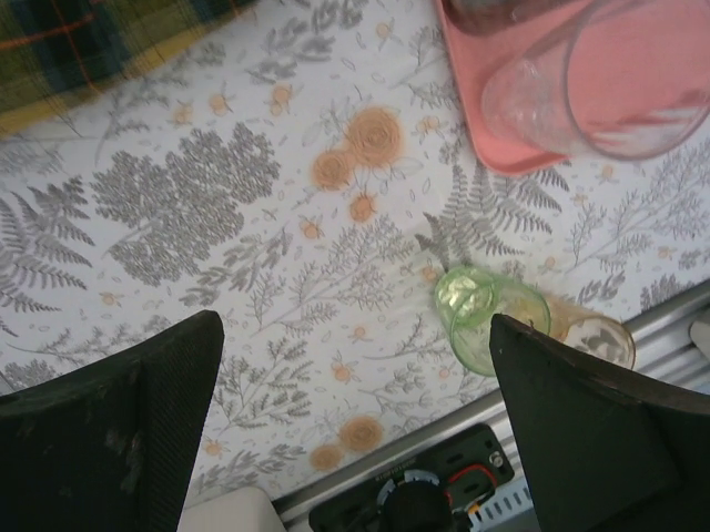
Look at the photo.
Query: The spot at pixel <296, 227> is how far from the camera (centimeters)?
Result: 35.4 cm
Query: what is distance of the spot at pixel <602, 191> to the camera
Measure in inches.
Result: 14.5 in
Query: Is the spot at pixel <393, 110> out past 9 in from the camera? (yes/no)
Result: Yes
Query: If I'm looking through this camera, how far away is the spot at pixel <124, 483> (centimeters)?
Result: 8.7 cm
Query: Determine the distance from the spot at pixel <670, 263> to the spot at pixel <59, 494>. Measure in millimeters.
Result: 468 mm
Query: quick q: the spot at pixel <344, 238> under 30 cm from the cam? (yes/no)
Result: No
